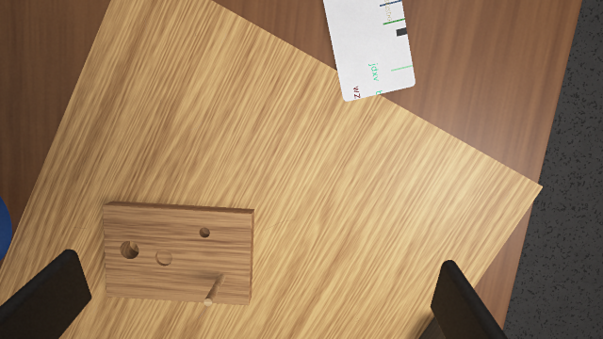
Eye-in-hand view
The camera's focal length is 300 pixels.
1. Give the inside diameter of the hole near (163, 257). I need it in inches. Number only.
0.5
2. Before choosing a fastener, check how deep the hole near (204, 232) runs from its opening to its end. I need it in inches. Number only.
0.3
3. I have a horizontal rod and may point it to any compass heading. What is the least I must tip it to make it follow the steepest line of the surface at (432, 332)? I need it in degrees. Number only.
90
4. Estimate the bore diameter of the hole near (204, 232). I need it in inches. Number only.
0.3
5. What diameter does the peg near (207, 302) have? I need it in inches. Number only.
0.2
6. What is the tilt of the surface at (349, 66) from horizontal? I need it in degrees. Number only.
0
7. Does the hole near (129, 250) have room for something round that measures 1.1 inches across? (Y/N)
N
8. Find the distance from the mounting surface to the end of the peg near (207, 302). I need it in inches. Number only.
1.3
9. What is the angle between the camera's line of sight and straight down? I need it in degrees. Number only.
8
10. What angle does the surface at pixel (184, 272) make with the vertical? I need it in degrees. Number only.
90
